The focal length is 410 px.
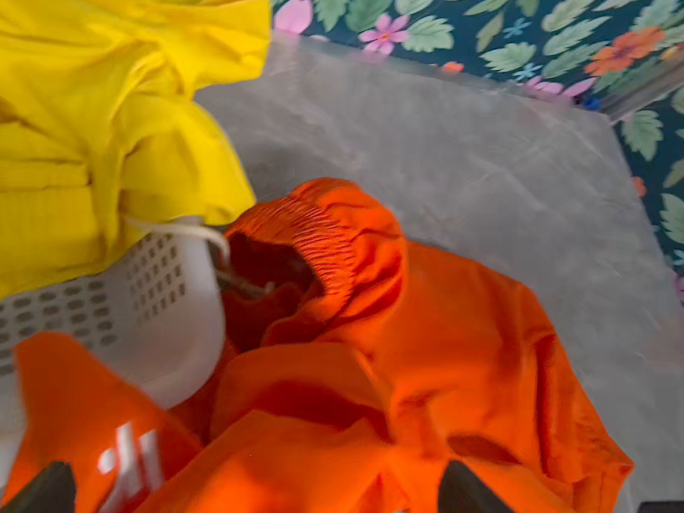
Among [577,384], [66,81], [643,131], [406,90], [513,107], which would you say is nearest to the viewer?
[66,81]

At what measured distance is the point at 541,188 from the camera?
0.597m

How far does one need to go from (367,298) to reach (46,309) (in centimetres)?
22.0

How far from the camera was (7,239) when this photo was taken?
210 millimetres

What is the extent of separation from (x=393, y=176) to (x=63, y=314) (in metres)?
0.344

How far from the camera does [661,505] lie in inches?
9.01

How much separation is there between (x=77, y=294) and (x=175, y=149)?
135mm

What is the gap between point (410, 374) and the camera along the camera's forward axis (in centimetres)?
35.6

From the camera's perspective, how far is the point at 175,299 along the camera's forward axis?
8.90 inches

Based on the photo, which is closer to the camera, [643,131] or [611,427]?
[611,427]

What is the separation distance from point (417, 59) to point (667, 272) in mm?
460

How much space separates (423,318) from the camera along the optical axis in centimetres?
37.3

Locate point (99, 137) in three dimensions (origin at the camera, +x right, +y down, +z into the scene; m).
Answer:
(-0.143, -0.066, 0.217)

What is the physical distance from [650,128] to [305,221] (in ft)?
2.416

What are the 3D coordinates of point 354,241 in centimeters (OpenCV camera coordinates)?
(0.5, -0.9, 27.7)

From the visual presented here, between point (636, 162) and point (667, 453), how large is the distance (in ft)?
1.435

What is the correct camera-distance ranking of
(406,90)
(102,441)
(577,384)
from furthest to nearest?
(406,90) > (577,384) > (102,441)

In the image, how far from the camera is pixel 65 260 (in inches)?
9.05

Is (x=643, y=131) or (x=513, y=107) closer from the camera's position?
(x=513, y=107)

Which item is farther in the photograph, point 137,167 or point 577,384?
point 577,384

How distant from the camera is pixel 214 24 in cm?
24.2

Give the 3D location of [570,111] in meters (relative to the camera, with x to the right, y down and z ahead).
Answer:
(0.334, -0.206, 0.700)

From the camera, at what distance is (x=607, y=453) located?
0.469 m
